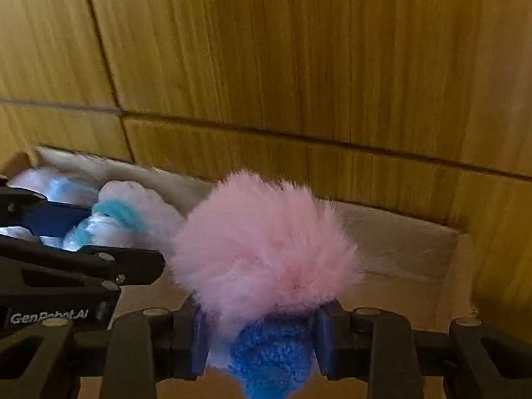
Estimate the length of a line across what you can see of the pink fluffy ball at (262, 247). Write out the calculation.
Actual size ≈ 4.6 cm
Opposite edges: (190, 290), (332, 208)
Apparent size = √((332 − 190)² + (290 − 208)²) = 164 px
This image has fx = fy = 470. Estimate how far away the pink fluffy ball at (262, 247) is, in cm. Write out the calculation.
Depth = focal length × actual size ÷ apparent size = 470 × 4.6 ÷ 164 = 13.2 cm
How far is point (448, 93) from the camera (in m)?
0.165
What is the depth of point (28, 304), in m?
0.130
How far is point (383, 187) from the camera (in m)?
0.205
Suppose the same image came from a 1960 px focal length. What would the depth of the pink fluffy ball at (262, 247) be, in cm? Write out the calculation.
Depth = focal length × actual size ÷ apparent size = 1960 × 4.6 ÷ 164 = 55.0 cm
